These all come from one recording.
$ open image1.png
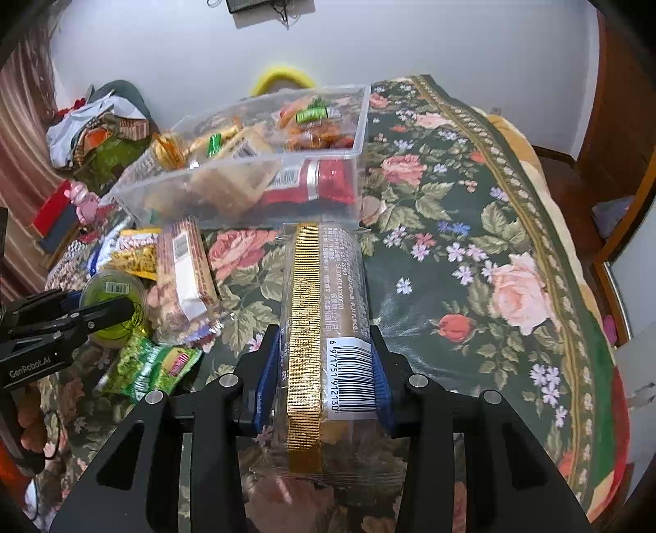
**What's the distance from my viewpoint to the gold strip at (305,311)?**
about 10.5 centimeters

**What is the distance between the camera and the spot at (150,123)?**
about 109.8 centimeters

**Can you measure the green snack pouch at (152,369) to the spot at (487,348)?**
about 19.4 centimeters

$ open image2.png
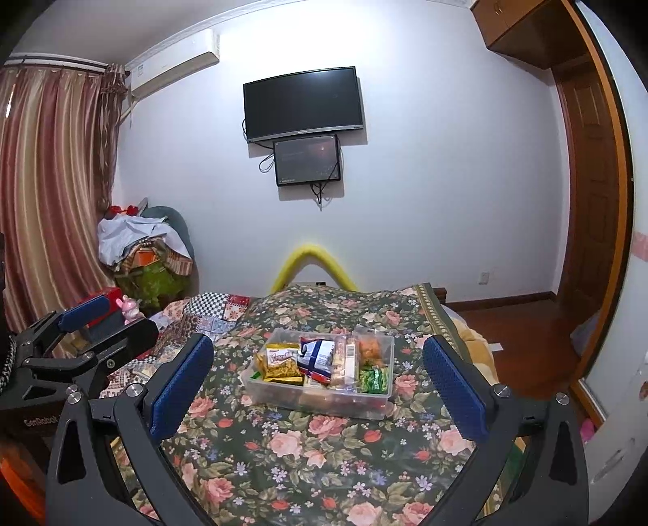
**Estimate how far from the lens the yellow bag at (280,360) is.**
about 42.8 centimeters

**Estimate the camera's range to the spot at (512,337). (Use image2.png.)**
about 123.1 centimeters

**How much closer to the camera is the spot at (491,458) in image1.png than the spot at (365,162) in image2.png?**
137.2 centimeters

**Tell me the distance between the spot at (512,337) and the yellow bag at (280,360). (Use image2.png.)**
about 159.7 centimeters

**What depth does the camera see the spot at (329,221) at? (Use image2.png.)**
about 156.6 centimeters

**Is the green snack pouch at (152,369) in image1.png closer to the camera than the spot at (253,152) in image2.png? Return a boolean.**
true

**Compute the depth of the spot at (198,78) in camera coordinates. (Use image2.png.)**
about 130.8 centimeters

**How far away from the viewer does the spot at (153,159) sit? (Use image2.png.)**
about 155.7 centimeters

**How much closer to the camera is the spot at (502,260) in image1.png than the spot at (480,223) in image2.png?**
128.3 centimeters

